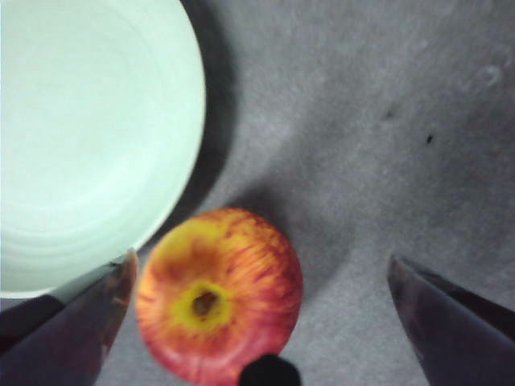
1. What about the apple, within 0.01 m of the jaw tips?
Options: Yes | No
No
2. Which way is the white plate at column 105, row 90 from the hand, and how far along each of the hand's axes?
Options: 0.089 m left; 0.052 m down; 0.097 m forward | 0.089 m right; 0.052 m down; 0.097 m forward | 0.089 m left; 0.052 m up; 0.097 m forward | 0.089 m right; 0.052 m up; 0.097 m forward
0.089 m left; 0.052 m up; 0.097 m forward
